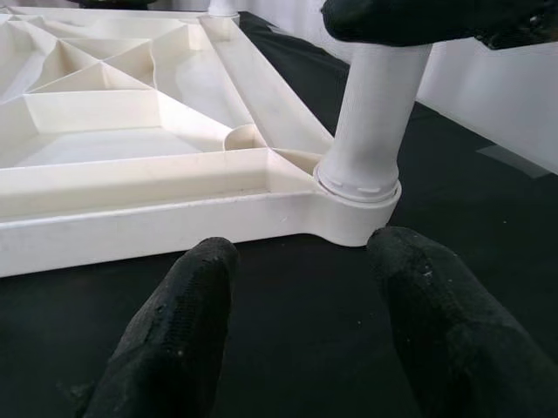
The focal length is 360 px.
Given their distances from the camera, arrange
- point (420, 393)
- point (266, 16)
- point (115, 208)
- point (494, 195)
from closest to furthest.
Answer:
point (420, 393)
point (115, 208)
point (494, 195)
point (266, 16)

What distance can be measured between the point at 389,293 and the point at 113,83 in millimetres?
324

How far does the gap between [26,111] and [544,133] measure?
0.476m

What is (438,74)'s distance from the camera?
1.481ft

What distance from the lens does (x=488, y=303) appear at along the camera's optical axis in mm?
62

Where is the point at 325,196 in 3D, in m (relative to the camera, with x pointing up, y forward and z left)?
(0.007, 0.211, -0.027)

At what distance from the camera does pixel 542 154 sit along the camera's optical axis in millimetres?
370

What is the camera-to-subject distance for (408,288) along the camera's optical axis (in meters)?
0.073

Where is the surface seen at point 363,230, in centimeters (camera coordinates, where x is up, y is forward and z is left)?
(-1.4, 21.8, -5.1)

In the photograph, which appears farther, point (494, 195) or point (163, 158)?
point (494, 195)

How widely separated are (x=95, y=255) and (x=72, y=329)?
0.131 feet

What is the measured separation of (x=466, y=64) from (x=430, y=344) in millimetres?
450

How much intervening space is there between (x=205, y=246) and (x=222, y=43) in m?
0.496

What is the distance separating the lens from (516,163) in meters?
0.338

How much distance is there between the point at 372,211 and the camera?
21.2 cm

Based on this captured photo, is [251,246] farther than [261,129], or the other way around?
[261,129]

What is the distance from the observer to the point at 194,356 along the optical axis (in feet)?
0.202

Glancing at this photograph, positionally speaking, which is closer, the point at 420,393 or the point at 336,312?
the point at 420,393

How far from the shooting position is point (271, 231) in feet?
0.714

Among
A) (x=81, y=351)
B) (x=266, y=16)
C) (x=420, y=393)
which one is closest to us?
(x=420, y=393)

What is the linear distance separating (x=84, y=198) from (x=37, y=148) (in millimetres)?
86

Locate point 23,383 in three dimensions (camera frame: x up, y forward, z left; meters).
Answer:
(-0.072, 0.144, 0.104)

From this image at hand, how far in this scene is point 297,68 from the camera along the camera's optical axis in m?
0.475
